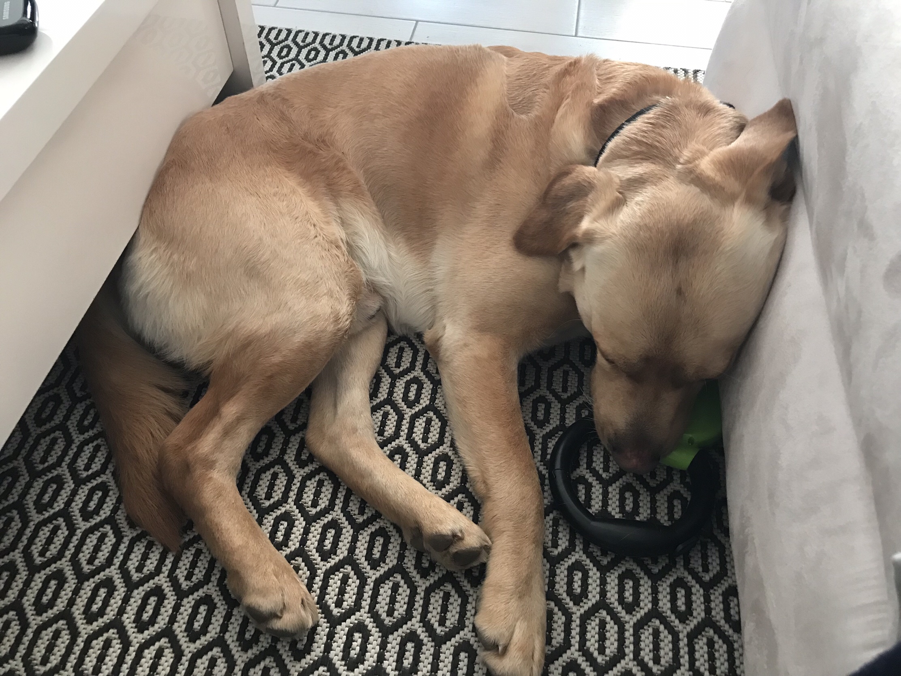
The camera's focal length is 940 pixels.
What would you say the width of the black rubber ring toy at [628, 527] is?
(A) 29.2 cm
(B) 6.3 cm
(C) 13.6 cm
C

Find the depth of the black rubber ring toy at [628, 527].
(A) 79.6 cm
(B) 50.8 cm
(C) 124.8 cm
(D) 32.4 cm
A

